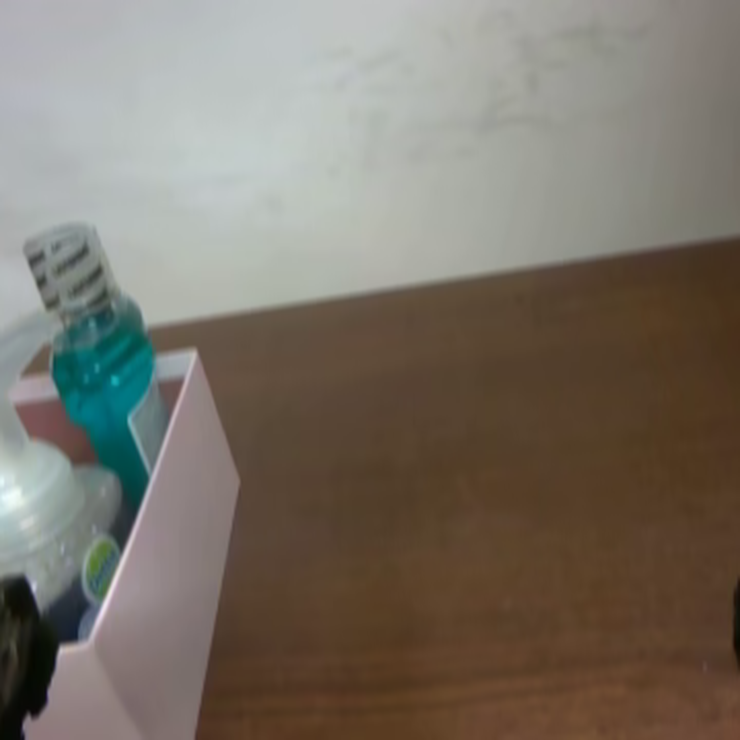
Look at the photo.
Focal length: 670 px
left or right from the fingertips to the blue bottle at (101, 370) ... left
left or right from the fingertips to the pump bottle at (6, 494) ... left
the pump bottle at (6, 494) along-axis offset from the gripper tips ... 10.6 cm
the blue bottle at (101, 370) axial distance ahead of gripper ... 18.8 cm
